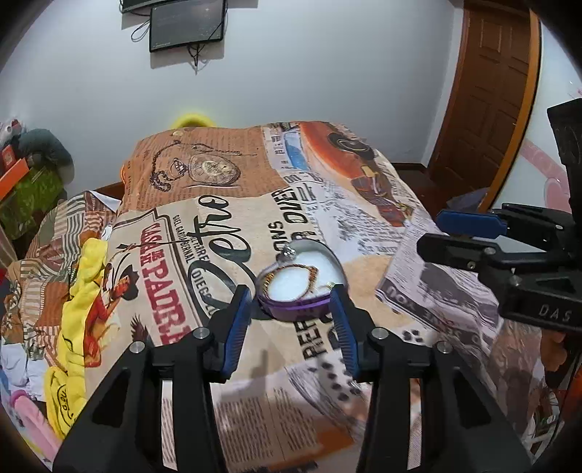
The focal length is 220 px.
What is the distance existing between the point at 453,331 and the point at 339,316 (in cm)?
22.7

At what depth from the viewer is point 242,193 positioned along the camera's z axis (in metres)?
0.45

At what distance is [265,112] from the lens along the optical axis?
1.23m

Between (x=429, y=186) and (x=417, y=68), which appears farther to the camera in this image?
(x=429, y=186)

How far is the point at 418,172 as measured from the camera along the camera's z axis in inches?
77.35

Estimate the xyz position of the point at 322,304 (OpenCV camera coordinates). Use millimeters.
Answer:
(30, 71, 216)

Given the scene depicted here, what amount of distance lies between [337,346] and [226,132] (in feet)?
2.19

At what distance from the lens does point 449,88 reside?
4.321 feet

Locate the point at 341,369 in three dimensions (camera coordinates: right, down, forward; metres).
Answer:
(0.046, 0.126, 0.178)

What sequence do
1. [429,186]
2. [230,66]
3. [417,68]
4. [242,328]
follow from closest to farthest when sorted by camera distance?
[242,328], [230,66], [417,68], [429,186]

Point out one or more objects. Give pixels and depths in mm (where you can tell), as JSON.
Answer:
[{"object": "purple heart-shaped jewelry box", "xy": [301, 287], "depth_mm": 234}, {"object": "yellow cloth", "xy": [84, 291]}, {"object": "red-gold bracelet", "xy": [311, 270]}, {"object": "wooden door", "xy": [483, 98]}, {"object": "silver ring", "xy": [288, 252]}, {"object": "bedspread", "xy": [204, 233], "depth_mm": 327}]

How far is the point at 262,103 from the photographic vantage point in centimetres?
117.9

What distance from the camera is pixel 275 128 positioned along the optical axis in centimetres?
71.5

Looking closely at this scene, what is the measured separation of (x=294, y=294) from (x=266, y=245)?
9.8cm

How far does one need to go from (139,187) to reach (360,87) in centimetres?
150.6

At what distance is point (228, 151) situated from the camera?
0.59 meters

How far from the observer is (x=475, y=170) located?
1.34 meters

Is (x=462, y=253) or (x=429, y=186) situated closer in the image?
(x=462, y=253)
